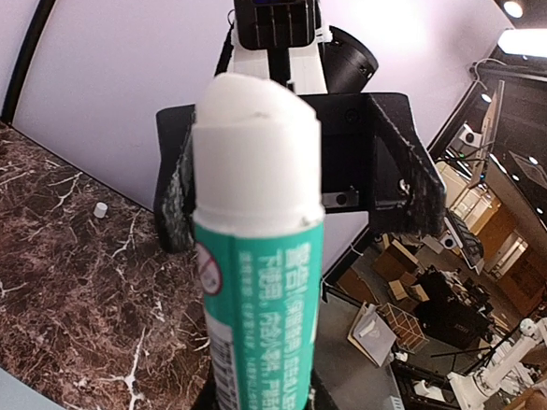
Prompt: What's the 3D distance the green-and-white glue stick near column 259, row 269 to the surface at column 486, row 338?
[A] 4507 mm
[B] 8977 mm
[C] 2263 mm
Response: [A]

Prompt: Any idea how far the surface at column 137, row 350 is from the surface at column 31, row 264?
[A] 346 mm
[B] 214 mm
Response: [B]

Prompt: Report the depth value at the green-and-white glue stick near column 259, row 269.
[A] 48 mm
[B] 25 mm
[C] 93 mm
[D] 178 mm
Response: [A]

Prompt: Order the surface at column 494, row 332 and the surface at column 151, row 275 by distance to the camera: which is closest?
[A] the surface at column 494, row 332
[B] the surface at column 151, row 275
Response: [B]

